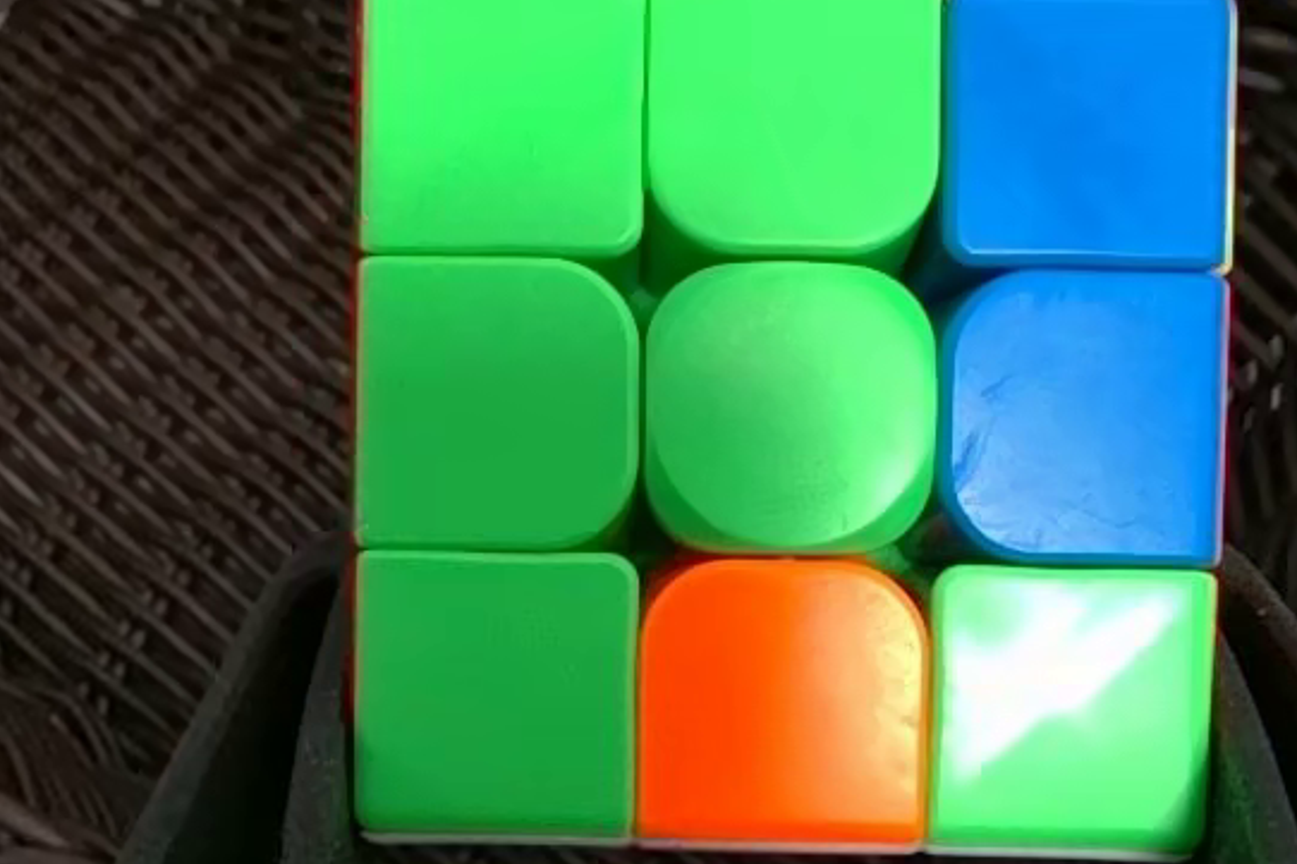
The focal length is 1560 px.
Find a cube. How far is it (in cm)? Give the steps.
Location: (790, 408)
Edge pixels: (644, 409), (939, 409)
Span in the image = 939 − 644 = 295 px
Real span ≈ 2.1 cm
Distance = focal length × real span ÷ span in the image = 1560 × 2.1 ÷ 295 = 11.1 cm
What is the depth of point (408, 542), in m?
0.111
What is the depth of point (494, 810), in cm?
11.0
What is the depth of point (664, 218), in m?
0.110
